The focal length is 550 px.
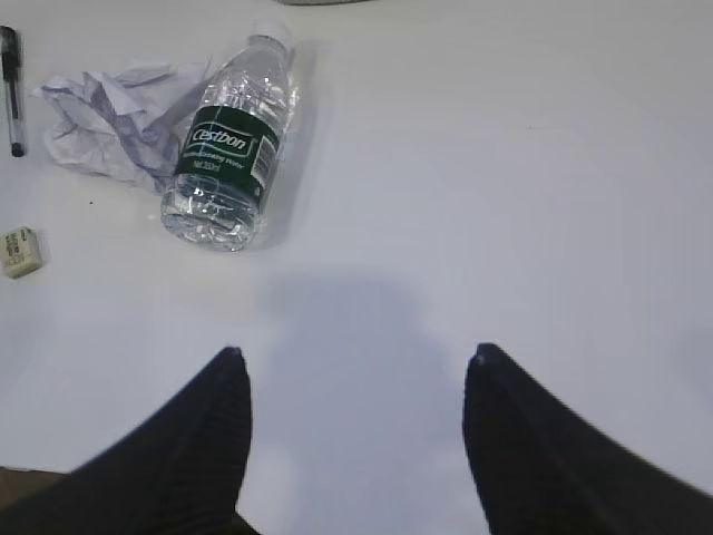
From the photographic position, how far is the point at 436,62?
16.82 inches

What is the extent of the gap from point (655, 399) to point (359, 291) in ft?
0.599

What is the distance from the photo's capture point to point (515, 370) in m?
0.103

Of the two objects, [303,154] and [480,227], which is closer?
[480,227]

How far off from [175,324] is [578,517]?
0.337 m

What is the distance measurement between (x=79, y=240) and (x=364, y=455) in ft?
0.843

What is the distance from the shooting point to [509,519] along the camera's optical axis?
0.301 feet

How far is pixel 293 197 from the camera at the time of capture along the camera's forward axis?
0.395 m

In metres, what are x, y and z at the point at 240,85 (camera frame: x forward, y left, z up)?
(0.372, 0.080, 0.108)

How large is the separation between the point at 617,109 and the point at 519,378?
13.70 inches

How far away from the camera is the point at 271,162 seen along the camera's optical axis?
14.81 inches

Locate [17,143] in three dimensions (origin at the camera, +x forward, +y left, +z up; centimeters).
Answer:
(44.2, 27.4, 8.2)

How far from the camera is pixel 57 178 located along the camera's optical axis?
0.429 metres

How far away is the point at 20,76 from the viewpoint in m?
0.481

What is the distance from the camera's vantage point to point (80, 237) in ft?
1.324

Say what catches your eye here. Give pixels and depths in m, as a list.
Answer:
- eraser [20,252]: 0.391 m
- bottle [228,140]: 0.351 m
- paper [105,117]: 0.341 m

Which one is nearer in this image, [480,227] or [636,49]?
[480,227]

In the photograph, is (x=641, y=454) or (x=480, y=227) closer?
(x=641, y=454)
